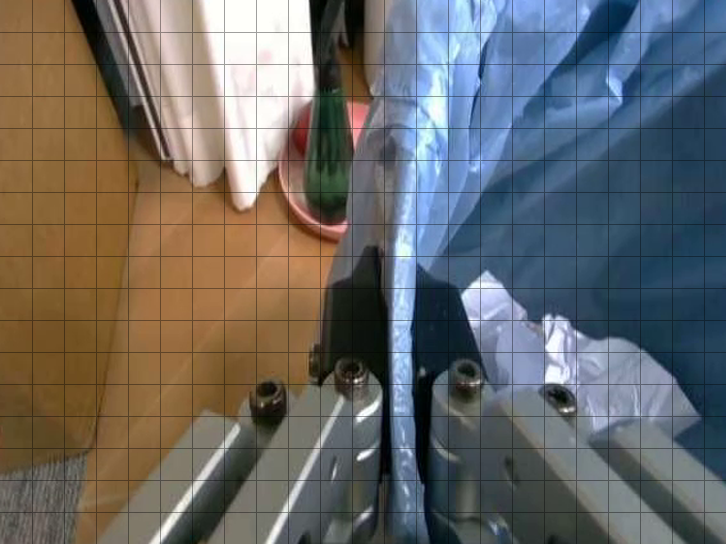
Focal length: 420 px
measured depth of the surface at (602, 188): 220 millimeters
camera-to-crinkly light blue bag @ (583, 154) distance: 205 millimeters
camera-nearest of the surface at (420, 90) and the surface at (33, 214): The surface at (420, 90)
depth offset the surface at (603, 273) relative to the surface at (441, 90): 134 millimeters
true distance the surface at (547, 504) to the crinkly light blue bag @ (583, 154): 172 millimeters
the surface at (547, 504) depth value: 69 millimeters
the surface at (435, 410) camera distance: 88 millimeters
